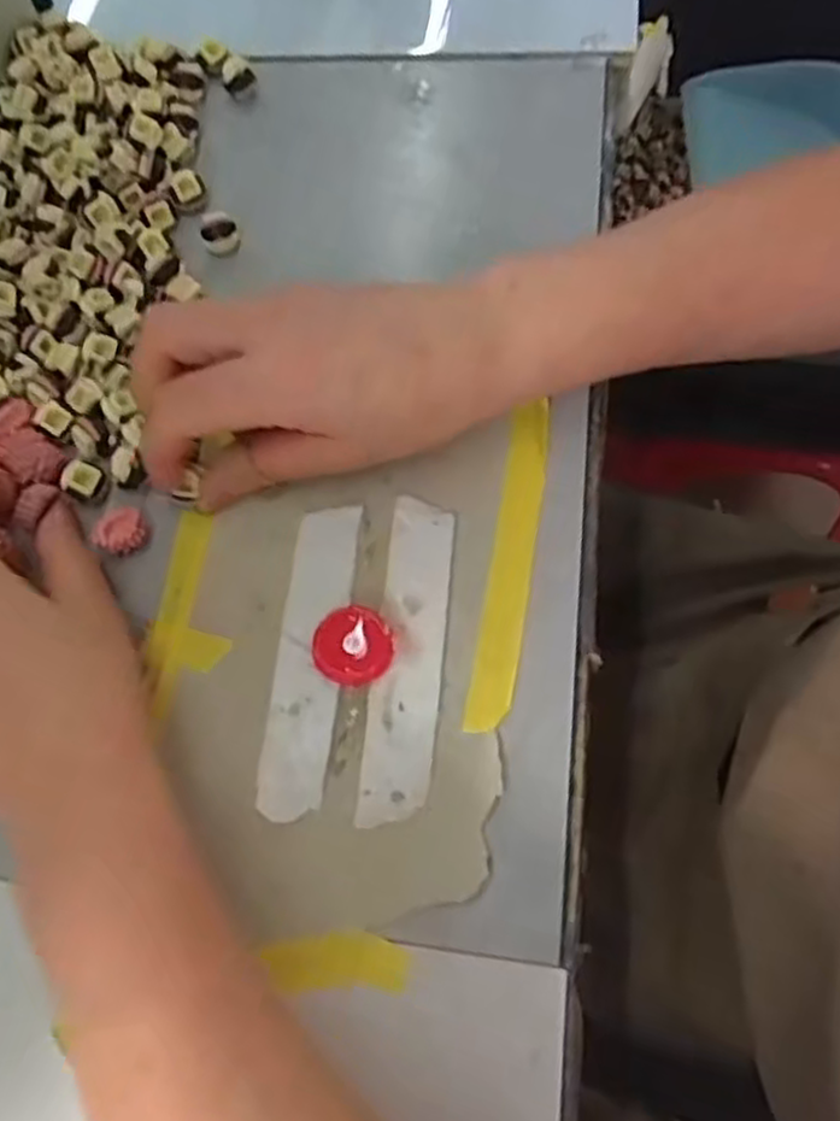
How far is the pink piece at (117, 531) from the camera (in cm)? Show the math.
Opposite edges: (91, 535), (150, 535)
Physical size: about 2.3 cm
Apparent size = 150 - 91 = 59 px
Focal length: about 850 px
Distance = focal length * physical size / apparent size = 850 * 2.3 / 59 = 33.1 cm
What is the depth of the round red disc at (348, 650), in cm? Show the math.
Opposite edges: (311, 645), (395, 645)
Physical size: about 3.0 cm
Apparent size = 395 - 311 = 84 px
Distance = focal length * physical size / apparent size = 850 * 3.0 / 84 = 30.4 cm
